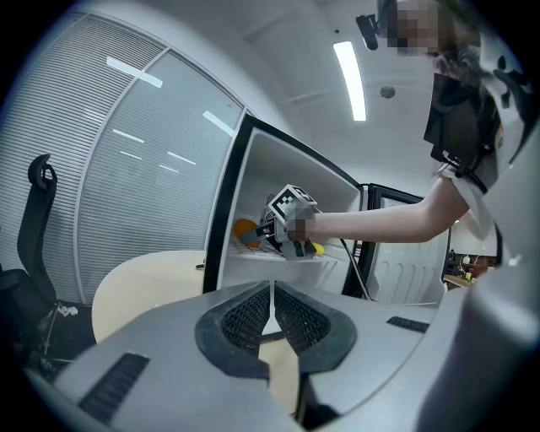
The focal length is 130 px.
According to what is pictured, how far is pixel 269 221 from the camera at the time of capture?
0.295 m

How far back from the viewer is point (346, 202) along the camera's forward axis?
15.34 inches

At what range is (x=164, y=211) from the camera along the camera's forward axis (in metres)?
0.838

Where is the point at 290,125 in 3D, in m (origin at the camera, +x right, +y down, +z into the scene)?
(0.373, -1.746, 2.103)

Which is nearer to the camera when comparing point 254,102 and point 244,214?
point 244,214

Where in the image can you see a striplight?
[349, 79]

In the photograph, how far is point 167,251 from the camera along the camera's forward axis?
618mm

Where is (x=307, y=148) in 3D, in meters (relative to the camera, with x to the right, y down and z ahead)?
(0.080, -0.150, 0.255)

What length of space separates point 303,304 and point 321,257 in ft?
1.113

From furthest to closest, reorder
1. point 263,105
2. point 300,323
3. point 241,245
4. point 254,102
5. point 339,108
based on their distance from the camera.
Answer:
point 339,108 → point 263,105 → point 254,102 → point 241,245 → point 300,323

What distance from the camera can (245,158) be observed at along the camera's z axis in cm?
19.7

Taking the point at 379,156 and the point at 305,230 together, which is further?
the point at 379,156

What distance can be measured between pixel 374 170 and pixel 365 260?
8.938 ft

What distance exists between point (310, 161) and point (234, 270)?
37.7cm

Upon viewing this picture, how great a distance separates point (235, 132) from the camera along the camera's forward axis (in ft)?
4.096

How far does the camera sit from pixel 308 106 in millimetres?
2036

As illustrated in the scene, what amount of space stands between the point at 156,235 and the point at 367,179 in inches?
128.11

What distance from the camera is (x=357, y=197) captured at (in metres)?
0.362
